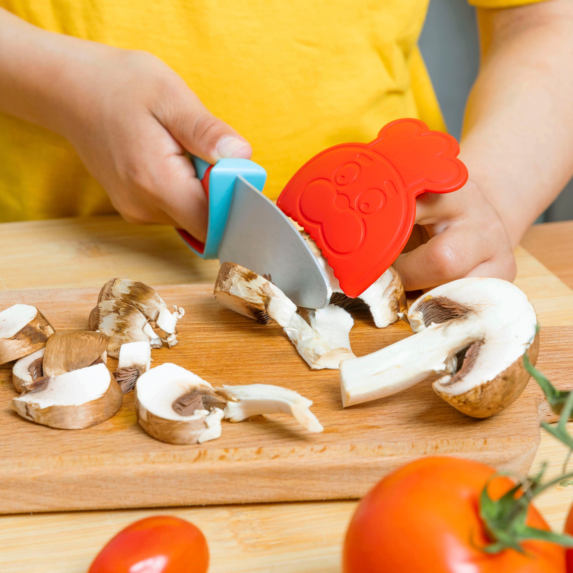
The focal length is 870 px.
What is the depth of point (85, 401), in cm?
32.1
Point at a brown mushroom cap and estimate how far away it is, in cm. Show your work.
Location: (73, 351)
Opposite edges: (42, 364), (108, 336)
Span in pixels = √((108 − 42)² + (364 − 336)²) = 72 px
Real span ≈ 2.9 cm
Distance = focal length × real span / span in pixels = 870 × 2.9 / 72 = 35.0 cm
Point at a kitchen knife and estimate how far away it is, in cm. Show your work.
Location: (256, 232)
Opposite edges: (192, 156), (322, 306)
Span in pixels = √((322 − 192)² + (306 − 156)²) = 198 px
Real span ≈ 8.9 cm
Distance = focal length × real span / span in pixels = 870 × 8.9 / 198 = 39.1 cm
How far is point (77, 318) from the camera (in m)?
0.401
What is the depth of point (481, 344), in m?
0.325
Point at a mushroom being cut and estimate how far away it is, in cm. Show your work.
Location: (455, 349)
Opposite edges: (341, 388), (536, 321)
Span in pixels = √((536 − 341)² + (388 − 321)²) = 206 px
Real span ≈ 7.9 cm
Distance = focal length × real span / span in pixels = 870 × 7.9 / 206 = 33.4 cm
